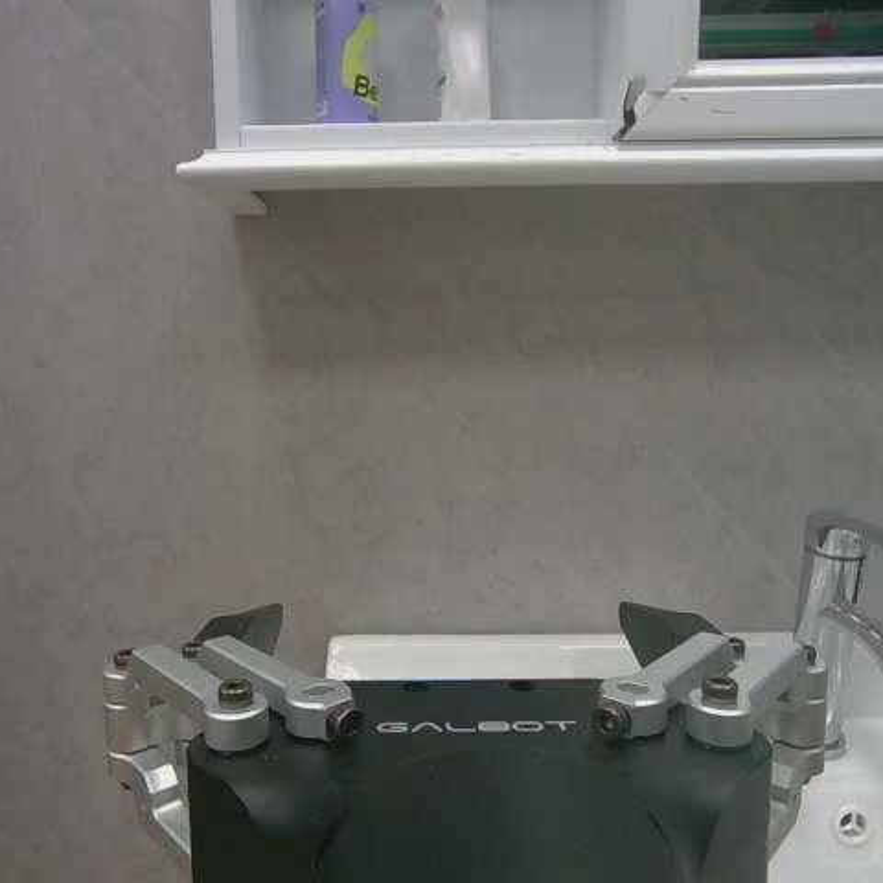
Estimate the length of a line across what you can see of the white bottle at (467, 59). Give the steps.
Actual size ≈ 3.8 cm
Edges: (441, 61), (489, 58)
Size in the image = √((489 − 441)² + (61 − 58)²) = 48 px
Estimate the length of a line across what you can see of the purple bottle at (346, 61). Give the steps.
Actual size ≈ 4.0 cm
Edges: (317, 61), (374, 61)
Size in the image = 374 − 317 = 57 px
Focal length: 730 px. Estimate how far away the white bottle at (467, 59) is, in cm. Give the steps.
Depth = focal length × actual size / size in the image = 730 × 3.8 / 48 = 57.8 cm
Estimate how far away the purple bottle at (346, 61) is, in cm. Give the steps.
Depth = focal length × actual size / size in the image = 730 × 4.0 / 57 = 51.2 cm
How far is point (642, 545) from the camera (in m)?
0.633
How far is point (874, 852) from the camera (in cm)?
53.2
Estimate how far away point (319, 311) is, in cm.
61.5
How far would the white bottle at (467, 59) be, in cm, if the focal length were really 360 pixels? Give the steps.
Depth = focal length × actual size / size in the image = 360 × 3.8 / 48 = 28.5 cm
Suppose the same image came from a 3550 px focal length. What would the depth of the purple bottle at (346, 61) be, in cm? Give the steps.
Depth = focal length × actual size / size in the image = 3550 × 4.0 / 57 = 249.1 cm
